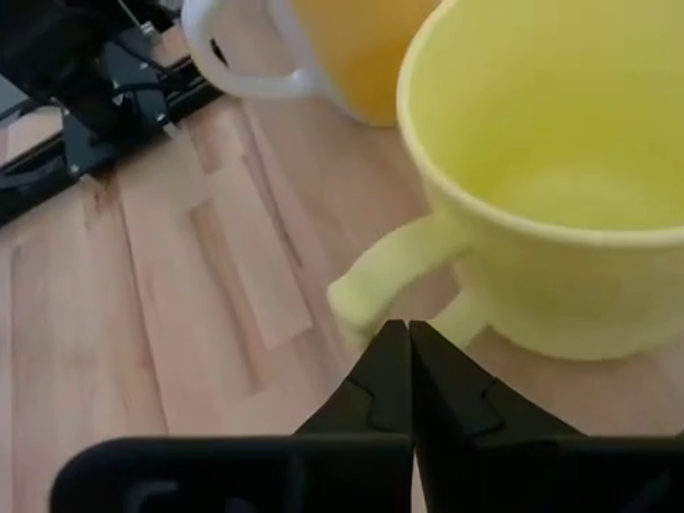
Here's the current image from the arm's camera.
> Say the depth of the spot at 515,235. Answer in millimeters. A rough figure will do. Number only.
94
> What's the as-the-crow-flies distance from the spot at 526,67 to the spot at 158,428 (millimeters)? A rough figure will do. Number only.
355
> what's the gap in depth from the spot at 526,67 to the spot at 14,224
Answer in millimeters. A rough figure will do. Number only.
405
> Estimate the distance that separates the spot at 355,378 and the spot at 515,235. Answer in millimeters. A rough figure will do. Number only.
45
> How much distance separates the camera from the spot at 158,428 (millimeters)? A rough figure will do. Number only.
363
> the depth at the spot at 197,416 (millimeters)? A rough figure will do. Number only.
356
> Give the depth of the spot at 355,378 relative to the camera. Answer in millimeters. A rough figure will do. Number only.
75
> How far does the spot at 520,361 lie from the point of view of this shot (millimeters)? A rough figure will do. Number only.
155
